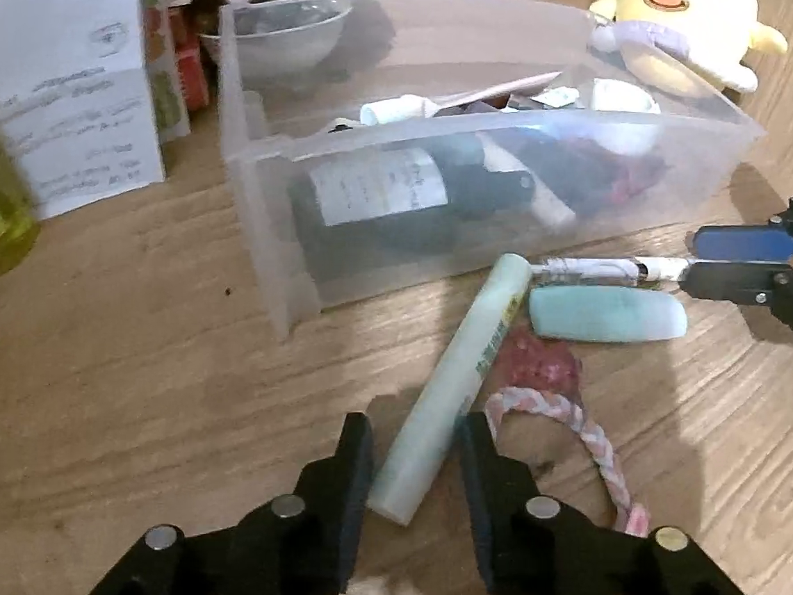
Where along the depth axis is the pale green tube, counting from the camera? About 11.7 cm.
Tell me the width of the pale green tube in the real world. About 1.5 cm.
